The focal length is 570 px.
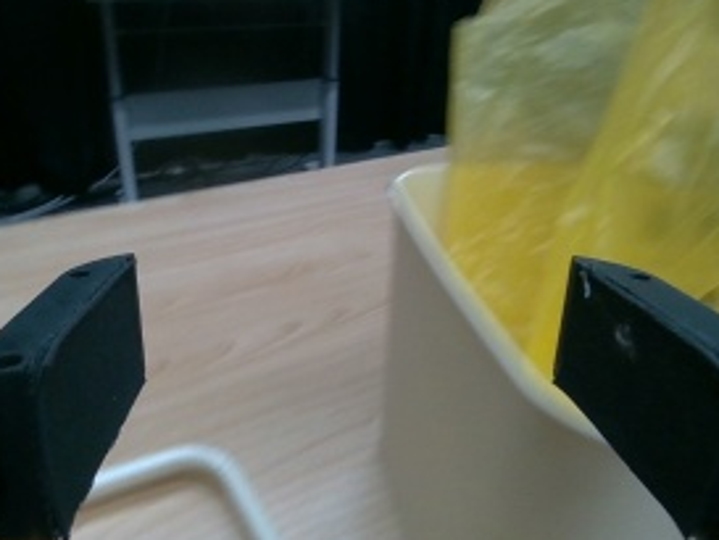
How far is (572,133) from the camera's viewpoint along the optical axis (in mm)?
212

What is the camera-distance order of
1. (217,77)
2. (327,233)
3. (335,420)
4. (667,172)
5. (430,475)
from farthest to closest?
(217,77), (327,233), (335,420), (430,475), (667,172)

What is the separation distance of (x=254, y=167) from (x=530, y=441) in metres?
2.180

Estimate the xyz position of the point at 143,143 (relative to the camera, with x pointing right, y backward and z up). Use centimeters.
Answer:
(-79.9, -202.6, 46.7)

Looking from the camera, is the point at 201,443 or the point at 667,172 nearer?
the point at 667,172

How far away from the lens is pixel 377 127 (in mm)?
2478

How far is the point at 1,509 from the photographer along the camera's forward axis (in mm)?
64

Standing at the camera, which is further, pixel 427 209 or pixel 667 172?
pixel 427 209

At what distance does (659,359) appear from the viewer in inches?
3.16

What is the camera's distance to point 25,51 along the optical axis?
1.658 m

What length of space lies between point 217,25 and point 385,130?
88.4cm

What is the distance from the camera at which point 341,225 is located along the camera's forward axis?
51.3 centimetres

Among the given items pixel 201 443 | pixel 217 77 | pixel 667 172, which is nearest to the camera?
pixel 667 172

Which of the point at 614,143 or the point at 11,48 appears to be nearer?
the point at 614,143

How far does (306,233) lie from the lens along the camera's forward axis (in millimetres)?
495

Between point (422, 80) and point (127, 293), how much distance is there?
2.514 m

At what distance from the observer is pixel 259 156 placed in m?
2.298

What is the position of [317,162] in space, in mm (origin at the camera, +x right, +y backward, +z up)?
(-172, -2245, 425)

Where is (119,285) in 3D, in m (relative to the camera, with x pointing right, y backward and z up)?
(-0.037, -0.085, -0.002)

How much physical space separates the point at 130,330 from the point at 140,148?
7.013ft

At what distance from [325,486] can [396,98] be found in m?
2.330

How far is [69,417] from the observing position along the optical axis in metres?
0.069

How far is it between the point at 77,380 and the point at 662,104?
174mm
